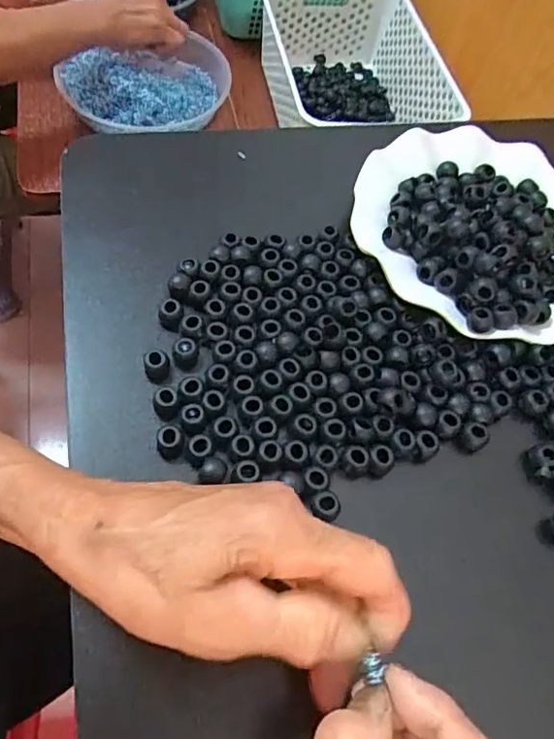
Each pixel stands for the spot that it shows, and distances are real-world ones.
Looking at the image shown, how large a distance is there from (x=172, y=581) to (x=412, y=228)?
10.64 inches

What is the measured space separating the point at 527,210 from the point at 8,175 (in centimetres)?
74.7

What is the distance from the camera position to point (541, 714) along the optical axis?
1.248ft

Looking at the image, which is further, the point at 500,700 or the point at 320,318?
the point at 500,700

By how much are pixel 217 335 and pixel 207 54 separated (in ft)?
2.08

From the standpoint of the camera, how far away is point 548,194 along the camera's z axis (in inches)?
15.68

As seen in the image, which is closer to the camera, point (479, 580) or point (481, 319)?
point (481, 319)

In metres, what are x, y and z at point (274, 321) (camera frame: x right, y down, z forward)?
(-0.002, -0.029, 0.326)

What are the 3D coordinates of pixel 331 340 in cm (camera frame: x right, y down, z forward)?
(3.1, -1.8, 31.7)

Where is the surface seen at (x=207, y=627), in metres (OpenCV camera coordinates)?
(-0.024, 0.086, 0.190)

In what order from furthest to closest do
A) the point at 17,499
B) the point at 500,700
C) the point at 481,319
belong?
the point at 500,700 > the point at 481,319 > the point at 17,499

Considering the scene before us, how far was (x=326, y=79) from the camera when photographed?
788mm

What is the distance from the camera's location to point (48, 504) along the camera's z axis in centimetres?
21.6

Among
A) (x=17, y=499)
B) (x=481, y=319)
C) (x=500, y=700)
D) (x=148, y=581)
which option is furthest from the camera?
(x=500, y=700)

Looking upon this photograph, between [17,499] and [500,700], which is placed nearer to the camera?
[17,499]

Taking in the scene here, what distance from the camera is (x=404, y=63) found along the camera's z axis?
28.97 inches

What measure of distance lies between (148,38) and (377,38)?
0.33m

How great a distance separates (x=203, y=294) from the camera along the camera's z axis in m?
0.33

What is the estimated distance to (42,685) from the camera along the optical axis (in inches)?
17.39

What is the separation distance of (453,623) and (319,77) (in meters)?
0.72

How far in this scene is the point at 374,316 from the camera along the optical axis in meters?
0.34

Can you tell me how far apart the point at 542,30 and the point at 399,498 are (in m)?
0.52

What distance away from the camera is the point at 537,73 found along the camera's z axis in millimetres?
587
